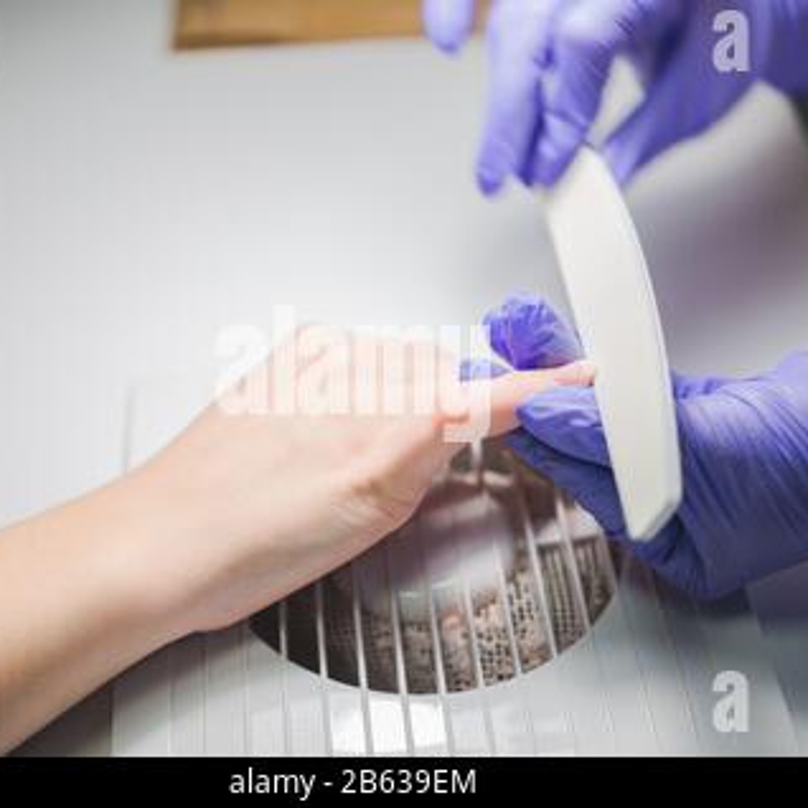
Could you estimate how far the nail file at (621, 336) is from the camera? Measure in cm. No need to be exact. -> I'd say 66 cm.
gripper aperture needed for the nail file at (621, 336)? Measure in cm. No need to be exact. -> I'd say 3 cm.
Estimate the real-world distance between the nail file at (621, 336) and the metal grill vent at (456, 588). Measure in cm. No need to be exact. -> Looks like 12 cm.
